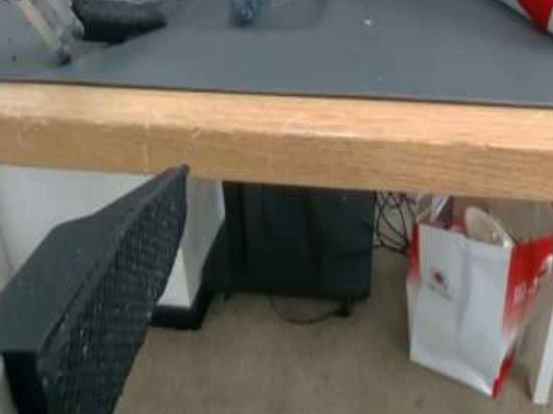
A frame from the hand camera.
| width of the bag @ column 472, row 290 in scene | 26.6 cm. |
